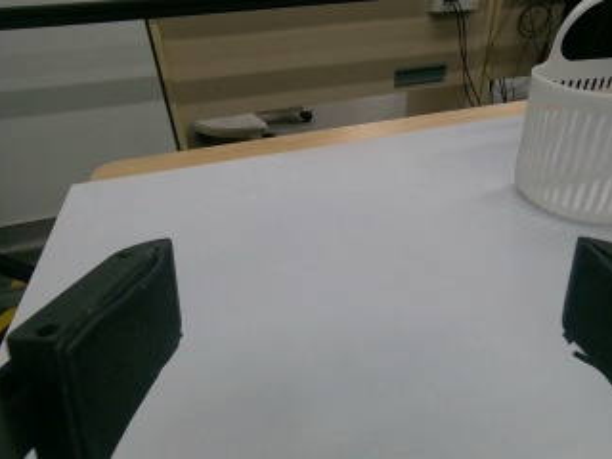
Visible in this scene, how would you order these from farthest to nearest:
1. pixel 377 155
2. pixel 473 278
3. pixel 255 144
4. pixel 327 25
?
pixel 327 25, pixel 255 144, pixel 377 155, pixel 473 278

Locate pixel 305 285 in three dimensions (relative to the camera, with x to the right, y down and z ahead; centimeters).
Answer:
(0.0, 3.5, 25.6)

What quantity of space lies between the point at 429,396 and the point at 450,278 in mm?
86

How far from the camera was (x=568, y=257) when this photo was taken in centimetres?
26.0

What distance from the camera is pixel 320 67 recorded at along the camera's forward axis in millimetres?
1421

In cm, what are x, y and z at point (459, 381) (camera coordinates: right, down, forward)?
(7.3, 7.2, 19.2)

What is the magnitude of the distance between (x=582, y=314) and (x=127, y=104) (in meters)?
1.396

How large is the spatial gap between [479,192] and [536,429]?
0.206 metres

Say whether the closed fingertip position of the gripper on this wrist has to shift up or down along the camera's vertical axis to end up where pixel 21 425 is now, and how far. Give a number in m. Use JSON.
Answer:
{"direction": "down", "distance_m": 0.019}

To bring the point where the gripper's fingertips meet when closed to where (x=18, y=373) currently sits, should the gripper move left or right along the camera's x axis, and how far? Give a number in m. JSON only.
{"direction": "left", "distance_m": 0.055}

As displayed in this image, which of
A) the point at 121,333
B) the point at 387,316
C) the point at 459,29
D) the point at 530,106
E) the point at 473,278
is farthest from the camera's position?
the point at 459,29

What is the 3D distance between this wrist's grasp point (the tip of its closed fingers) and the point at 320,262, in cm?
16.1

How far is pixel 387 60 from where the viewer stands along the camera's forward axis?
1461 millimetres

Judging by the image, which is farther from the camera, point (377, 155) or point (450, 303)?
point (377, 155)

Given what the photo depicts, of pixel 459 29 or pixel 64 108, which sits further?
pixel 459 29

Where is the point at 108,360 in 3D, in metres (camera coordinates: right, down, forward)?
(-0.031, 0.021, 0.067)

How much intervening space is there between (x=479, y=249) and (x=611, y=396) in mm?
115

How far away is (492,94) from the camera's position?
161.9 centimetres

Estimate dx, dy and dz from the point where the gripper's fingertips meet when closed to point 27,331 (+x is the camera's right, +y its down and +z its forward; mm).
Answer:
(-54, 7, -53)

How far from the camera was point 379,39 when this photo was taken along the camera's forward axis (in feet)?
4.623

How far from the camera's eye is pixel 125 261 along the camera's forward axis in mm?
81

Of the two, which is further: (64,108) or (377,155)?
(64,108)

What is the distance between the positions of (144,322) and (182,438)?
128 millimetres

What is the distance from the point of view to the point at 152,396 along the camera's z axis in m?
0.198

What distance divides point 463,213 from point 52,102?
4.254 feet

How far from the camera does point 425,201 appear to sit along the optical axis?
32.9 centimetres

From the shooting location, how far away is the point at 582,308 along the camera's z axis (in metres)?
0.086
